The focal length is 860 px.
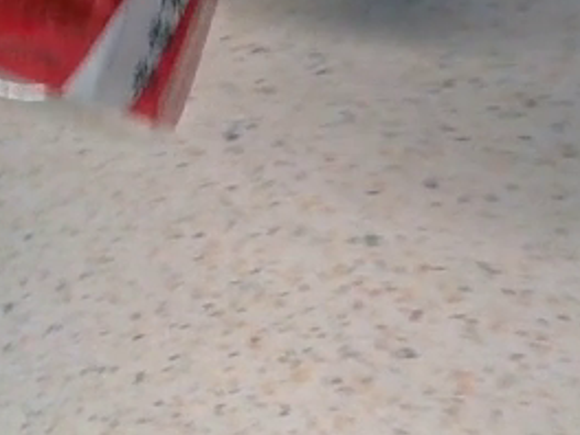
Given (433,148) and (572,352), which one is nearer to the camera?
(572,352)

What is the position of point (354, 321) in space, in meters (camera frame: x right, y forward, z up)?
(0.021, 0.277, -0.032)

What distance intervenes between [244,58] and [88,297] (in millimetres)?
107

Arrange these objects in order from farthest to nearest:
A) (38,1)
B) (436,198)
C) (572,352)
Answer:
(436,198), (572,352), (38,1)

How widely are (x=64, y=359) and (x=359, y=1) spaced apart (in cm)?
17.1

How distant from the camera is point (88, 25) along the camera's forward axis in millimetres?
160

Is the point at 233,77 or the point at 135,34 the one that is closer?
the point at 135,34

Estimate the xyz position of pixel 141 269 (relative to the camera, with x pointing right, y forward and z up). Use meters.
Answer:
(-0.054, 0.321, -0.018)

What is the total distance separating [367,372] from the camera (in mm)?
270

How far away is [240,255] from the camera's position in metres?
0.303

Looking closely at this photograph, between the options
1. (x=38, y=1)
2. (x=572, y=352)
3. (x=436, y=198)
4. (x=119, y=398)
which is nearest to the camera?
(x=38, y=1)

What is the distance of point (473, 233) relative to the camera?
0.265 metres

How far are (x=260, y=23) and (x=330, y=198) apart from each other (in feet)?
0.265

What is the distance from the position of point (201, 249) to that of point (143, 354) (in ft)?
0.137

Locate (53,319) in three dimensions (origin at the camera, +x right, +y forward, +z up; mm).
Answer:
(-89, 335, -38)

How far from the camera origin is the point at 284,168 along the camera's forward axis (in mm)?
304

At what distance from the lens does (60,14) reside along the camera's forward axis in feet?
0.518

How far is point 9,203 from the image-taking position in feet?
1.189

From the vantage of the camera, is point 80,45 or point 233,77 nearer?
point 80,45

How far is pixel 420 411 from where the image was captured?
25.9 centimetres

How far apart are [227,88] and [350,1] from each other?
5.7cm

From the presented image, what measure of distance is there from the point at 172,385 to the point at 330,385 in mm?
59

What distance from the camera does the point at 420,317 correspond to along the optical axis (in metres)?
0.267
